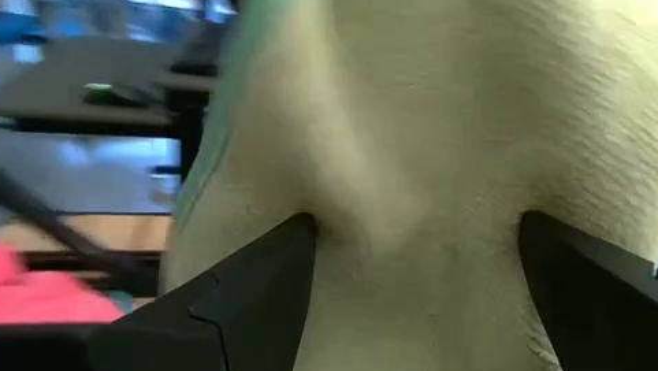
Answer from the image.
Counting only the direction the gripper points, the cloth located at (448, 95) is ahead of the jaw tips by 0.006 m.
